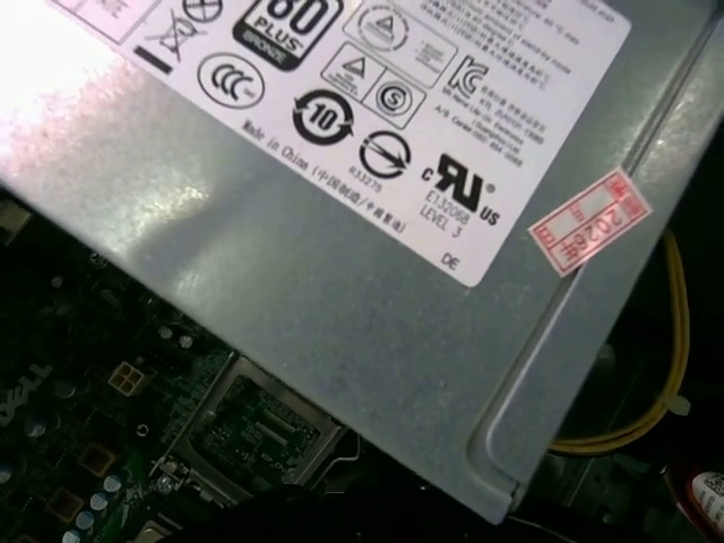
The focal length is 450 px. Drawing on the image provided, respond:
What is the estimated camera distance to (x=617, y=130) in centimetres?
5.6

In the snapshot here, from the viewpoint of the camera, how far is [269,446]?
0.180 metres

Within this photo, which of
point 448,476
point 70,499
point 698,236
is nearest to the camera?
point 448,476

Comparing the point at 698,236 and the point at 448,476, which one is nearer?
the point at 448,476

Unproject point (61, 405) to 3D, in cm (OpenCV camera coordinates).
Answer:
(-11.8, 5.0, 17.3)

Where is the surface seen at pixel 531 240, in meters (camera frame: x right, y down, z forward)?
(0.020, -0.004, 0.052)

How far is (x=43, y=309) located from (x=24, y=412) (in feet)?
0.131

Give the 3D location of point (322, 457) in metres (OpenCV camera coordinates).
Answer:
(-0.016, 0.073, 0.181)

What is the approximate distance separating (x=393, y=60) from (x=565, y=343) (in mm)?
39

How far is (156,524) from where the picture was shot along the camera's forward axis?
0.543 feet

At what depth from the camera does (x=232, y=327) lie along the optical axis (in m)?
0.047

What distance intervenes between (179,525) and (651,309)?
0.213 m

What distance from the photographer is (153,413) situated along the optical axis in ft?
0.579

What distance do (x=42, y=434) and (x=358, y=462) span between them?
4.84 inches

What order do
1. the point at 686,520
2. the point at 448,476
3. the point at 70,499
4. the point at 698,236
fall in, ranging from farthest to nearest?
1. the point at 686,520
2. the point at 70,499
3. the point at 698,236
4. the point at 448,476

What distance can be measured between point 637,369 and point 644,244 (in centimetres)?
19.0

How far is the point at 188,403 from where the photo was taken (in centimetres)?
17.9

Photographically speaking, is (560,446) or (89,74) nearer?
(89,74)

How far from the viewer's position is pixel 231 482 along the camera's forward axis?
17.5cm

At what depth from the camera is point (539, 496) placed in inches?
7.76

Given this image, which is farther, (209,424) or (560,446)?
(209,424)

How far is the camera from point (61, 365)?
17.5cm
